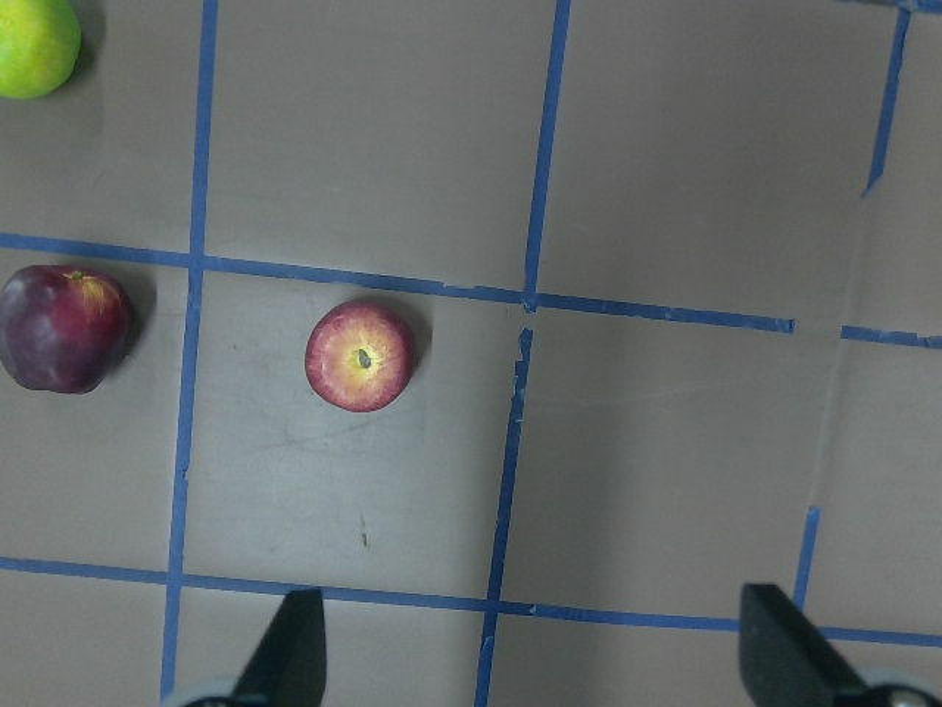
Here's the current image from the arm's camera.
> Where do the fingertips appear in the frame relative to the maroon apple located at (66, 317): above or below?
In the frame, the fingertips are below the maroon apple located at (66, 317).
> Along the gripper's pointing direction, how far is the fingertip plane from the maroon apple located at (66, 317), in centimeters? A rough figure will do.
I'd say 27 centimeters.
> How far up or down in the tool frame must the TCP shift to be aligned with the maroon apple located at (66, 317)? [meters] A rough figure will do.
Move the gripper 0.05 meters up.
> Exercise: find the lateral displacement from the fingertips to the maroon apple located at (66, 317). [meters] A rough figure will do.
About 0.27 meters left.
